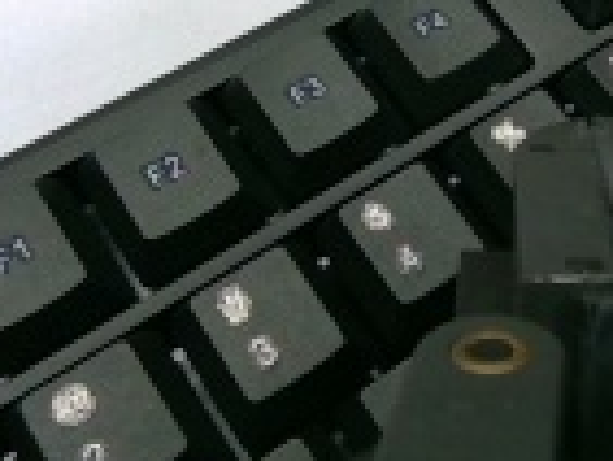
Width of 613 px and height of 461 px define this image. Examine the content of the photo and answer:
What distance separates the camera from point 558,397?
0.059 m

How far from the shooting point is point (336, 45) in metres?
0.120

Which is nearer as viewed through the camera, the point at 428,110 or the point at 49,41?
the point at 428,110

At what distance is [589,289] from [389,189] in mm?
44

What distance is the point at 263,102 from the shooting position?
117mm

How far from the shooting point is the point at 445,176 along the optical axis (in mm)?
117

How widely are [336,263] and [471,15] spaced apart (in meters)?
0.037

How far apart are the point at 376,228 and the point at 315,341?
1.5 centimetres

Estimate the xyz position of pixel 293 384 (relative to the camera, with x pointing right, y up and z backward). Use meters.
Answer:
(-0.001, -0.016, -0.105)

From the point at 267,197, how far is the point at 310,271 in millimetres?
12

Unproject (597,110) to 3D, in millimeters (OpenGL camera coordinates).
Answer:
(37, 15, -116)

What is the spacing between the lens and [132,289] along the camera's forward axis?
0.373 ft

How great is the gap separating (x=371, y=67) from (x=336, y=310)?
3.3 cm

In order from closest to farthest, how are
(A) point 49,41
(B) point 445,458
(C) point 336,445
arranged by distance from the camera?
(B) point 445,458 → (C) point 336,445 → (A) point 49,41

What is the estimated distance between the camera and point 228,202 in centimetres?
11.3

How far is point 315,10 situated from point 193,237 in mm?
34

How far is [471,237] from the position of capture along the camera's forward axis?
110mm

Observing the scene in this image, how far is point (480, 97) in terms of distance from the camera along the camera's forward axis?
121 mm

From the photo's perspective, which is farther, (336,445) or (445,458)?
(336,445)

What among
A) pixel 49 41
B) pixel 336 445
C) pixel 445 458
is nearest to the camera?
pixel 445 458

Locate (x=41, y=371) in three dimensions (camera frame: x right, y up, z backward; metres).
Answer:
(-0.027, -0.015, -0.110)

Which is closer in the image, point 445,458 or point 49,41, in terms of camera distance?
point 445,458

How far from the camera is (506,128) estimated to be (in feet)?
0.376
